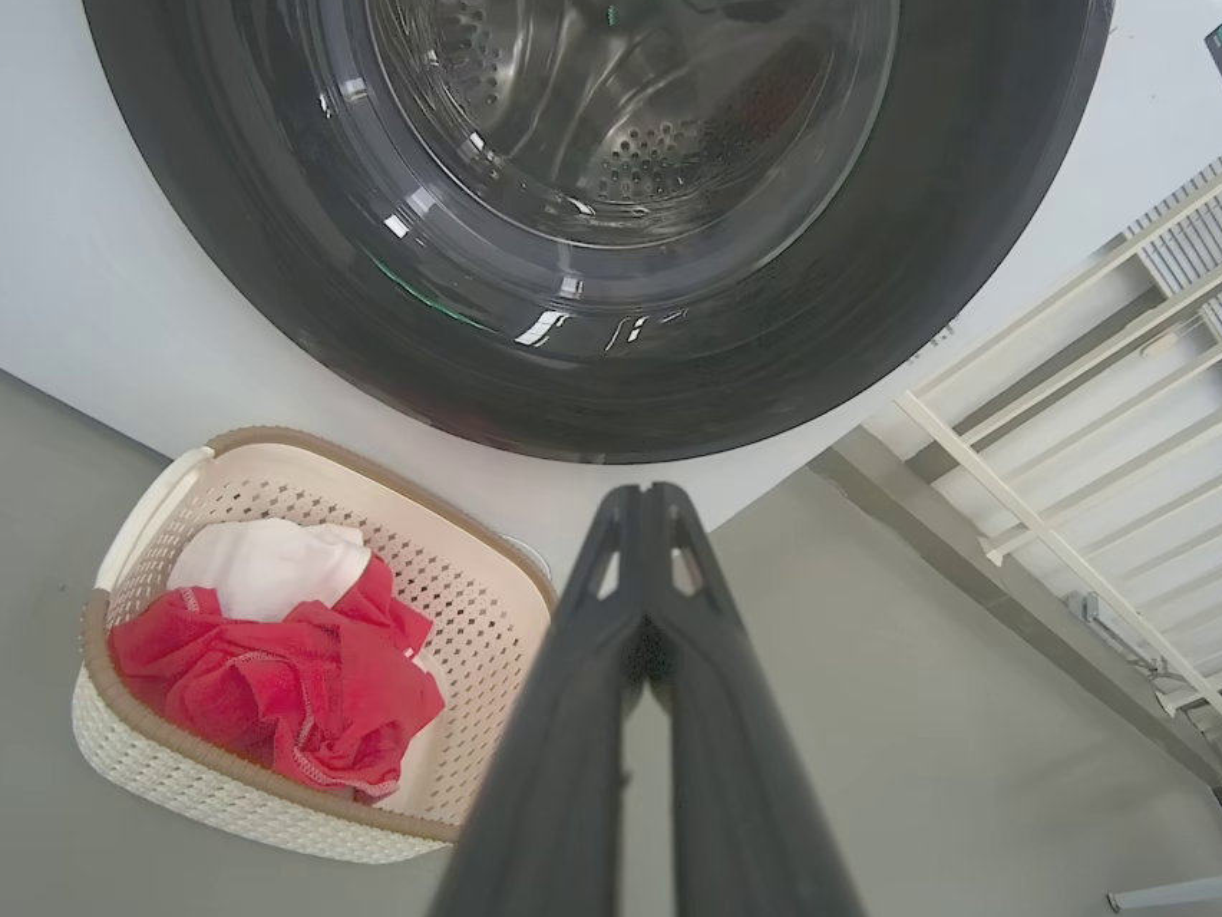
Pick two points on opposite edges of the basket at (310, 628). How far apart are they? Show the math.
Actual span ≈ 23.7 cm
Edge pixels: (224, 829), (379, 468)
Span in pixels = √((379 − 224)² + (829 − 468)²) = 393 px
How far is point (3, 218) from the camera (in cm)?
42.1
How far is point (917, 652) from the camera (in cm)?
132.3
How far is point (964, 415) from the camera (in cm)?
166.1
